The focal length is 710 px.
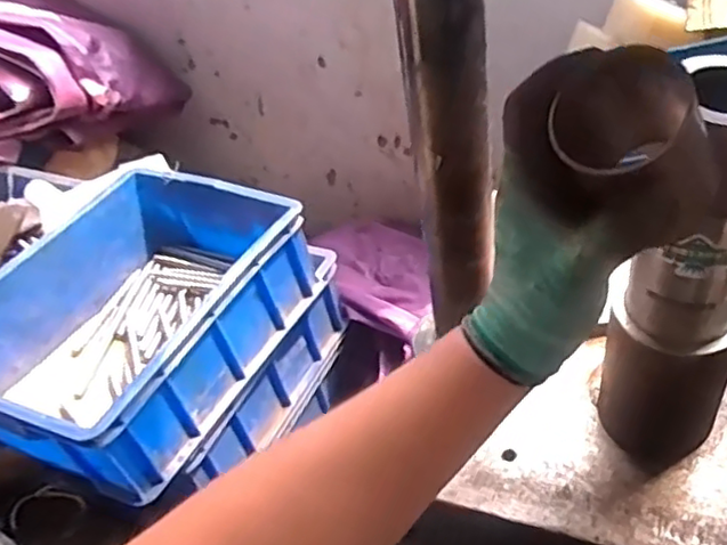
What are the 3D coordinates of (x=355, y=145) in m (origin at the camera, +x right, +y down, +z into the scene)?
(0.004, -0.234, 1.418)

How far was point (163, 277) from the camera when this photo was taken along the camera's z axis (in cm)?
111.4

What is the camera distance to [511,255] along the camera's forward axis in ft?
1.196

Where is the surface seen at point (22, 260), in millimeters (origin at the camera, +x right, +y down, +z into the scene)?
(-403, -7, 1013)

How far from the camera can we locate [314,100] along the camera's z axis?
1.393m

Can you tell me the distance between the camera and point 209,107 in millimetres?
1483

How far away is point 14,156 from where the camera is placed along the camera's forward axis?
121.2 cm

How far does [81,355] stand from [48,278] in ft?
0.347

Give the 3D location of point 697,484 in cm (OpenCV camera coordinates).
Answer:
(30.2, 19.1, 58.2)

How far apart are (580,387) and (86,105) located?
88.7 centimetres

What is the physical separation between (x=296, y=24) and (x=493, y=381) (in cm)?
105.3

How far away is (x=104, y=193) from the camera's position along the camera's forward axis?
1.092 metres

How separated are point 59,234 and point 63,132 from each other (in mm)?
273

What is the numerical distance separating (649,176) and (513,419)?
1.360 feet

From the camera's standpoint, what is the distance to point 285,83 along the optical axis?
1391mm

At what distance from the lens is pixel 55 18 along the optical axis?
3.992 ft

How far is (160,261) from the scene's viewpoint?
1136mm
